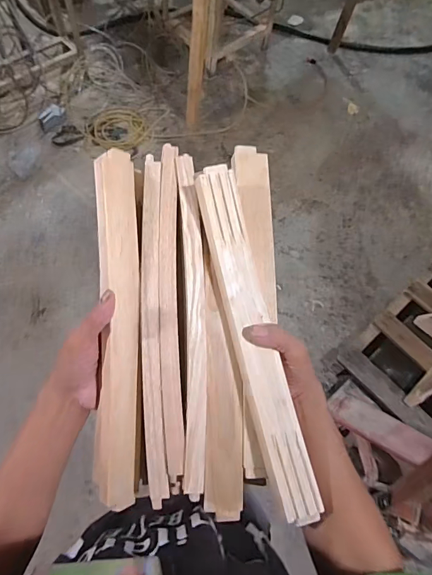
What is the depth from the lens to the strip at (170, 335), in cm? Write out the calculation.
Opposite edges: (166, 145), (175, 486)
Actual span parallel to the image plane ≈ 40.9 cm
Span in pixels = √((175 - 166)² + (486 - 145)²) = 341 px
Focal length ≈ 380 px
Depth = focal length × actual span / span in pixels = 380 × 40.9 / 341 = 45.6 cm
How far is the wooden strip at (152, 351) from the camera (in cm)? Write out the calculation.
Opposite edges: (147, 156), (156, 507)
Actual span parallel to the image plane ≈ 41.4 cm
Span in pixels = √((156 - 147)² + (507 - 156)²) = 351 px
Depth = focal length × actual span / span in pixels = 380 × 41.4 / 351 = 44.8 cm
